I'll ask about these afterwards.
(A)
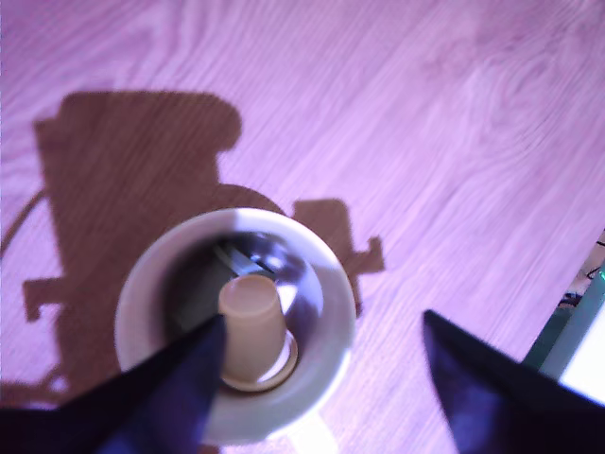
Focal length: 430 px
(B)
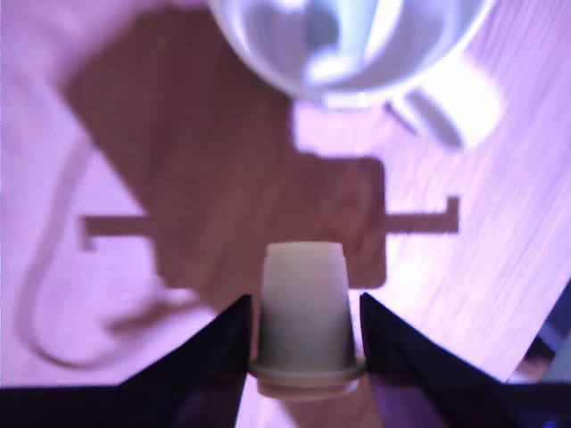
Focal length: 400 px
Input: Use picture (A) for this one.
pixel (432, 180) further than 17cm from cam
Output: Yep
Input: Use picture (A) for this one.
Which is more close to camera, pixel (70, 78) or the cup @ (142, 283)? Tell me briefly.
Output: I'd say the cup @ (142, 283).
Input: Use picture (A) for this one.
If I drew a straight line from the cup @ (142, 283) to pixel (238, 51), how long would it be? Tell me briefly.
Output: 15.2cm
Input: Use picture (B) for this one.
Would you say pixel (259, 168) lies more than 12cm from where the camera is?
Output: Yep
